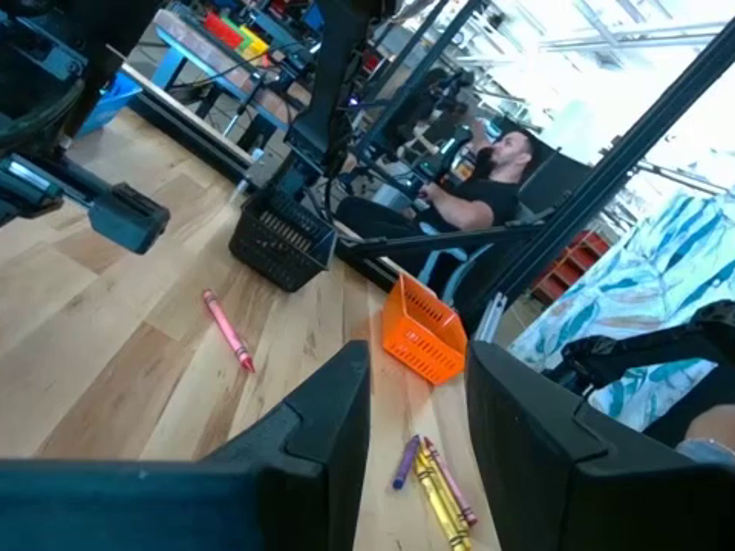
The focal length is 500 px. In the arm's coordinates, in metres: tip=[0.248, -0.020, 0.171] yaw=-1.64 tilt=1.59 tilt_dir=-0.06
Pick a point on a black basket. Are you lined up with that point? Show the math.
Black basket: at (280, 242)
Spot straight below the gripper: below the image
Gap right in the image ≈ -0.043 m
Gap up in the image ≈ 0.414 m
Image right, in the arm's axes = (cos(yaw), sin(yaw)) = (cos(-1.64), sin(-1.64)) = (-0.069, -0.998)
Image up, in the arm's axes = (-sin(yaw), cos(yaw)) = (0.998, -0.069)
Move = gap right × image right + gap up × image up = -0.043 × (-0.069, -0.998) + 0.414 × (0.998, -0.069) = (0.416, 0.014) m
New position = tip + move = (0.248, -0.020) + (0.416, 0.014) = (0.664, -0.006) m
Distance to move = √(0.416² + 0.014²) = 0.416 m
Lined up (within 0.02 m)? 0.416 ≥ 0.02, so no
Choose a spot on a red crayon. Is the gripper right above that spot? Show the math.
Red crayon: at (230, 335)
Spot straight below the gripper: below the image
Gap right in the image ≈ -0.031 m
Gap up in the image ≈ 0.282 m
Image right, in the arm's axes = (cos(yaw), sin(yaw)) = (cos(-1.64), sin(-1.64)) = (-0.069, -0.998)
Image up, in the arm's axes = (-sin(yaw), cos(yaw)) = (0.998, -0.069)
Move = gap right × image right + gap up × image up = -0.031 × (-0.069, -0.998) + 0.282 × (0.998, -0.069) = (0.284, 0.011) m
New position = tip + move = (0.248, -0.020) + (0.284, 0.011) = (0.532, -0.009) m
Distance to move = √(0.284² + 0.011²) = 0.284 m
Lined up (within 0.02 m)? 0.284 ≥ 0.02, so no
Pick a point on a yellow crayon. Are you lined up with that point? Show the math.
Yellow crayon: at (427, 484)
Spot straight below the gripper: below the image
Gap right in the image ≈ 0.189 m
Gap up in the image ≈ 0.266 m
Image right, in the arm's axes = (cos(yaw), sin(yaw)) = (cos(-1.64), sin(-1.64)) = (-0.069, -0.998)
Image up, in the arm's axes = (-sin(yaw), cos(yaw)) = (0.998, -0.069)
Move = gap right × image right + gap up × image up = 0.189 × (-0.069, -0.998) + 0.266 × (0.998, -0.069) = (0.252, -0.207) m
New position = tip + move = (0.248, -0.020) + (0.252, -0.207) = (0.500, -0.227) m
Distance to move = √(0.252² + (-0.207)²) = 0.326 m
Lined up (within 0.02 m)? 0.326 ≥ 0.02, so no
